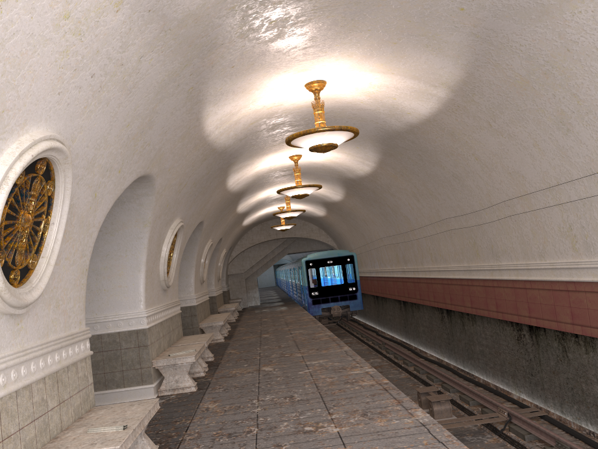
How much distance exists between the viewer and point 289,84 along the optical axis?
25.0ft

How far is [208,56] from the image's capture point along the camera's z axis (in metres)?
5.52

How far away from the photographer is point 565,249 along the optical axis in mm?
7357

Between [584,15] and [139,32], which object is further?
[584,15]

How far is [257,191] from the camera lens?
16150mm

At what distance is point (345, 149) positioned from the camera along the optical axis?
11885 millimetres

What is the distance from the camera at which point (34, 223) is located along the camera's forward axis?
4340mm

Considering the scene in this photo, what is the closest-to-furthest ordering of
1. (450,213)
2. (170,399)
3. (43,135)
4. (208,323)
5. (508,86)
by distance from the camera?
1. (43,135)
2. (508,86)
3. (170,399)
4. (450,213)
5. (208,323)

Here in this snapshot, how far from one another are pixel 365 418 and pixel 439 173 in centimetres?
562

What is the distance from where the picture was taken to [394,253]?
16566mm

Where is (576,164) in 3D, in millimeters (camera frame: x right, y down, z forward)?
(3121, -670, 6492)

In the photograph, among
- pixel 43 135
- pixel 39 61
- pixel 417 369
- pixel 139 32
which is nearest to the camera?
pixel 39 61

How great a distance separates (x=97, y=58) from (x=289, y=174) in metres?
11.1

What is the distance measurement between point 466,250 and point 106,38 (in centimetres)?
845

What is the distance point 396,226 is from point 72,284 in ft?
36.4

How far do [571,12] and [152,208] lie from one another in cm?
533

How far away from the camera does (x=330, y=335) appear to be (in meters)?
12.7

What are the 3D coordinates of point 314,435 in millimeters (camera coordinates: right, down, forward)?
(144, 1948, 5308)

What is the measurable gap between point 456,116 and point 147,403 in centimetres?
545

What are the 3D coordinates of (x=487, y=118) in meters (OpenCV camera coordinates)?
(2.41, -1.36, 7.41)

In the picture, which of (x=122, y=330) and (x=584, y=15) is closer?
(x=584, y=15)

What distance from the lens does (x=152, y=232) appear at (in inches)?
322

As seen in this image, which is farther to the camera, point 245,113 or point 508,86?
point 245,113
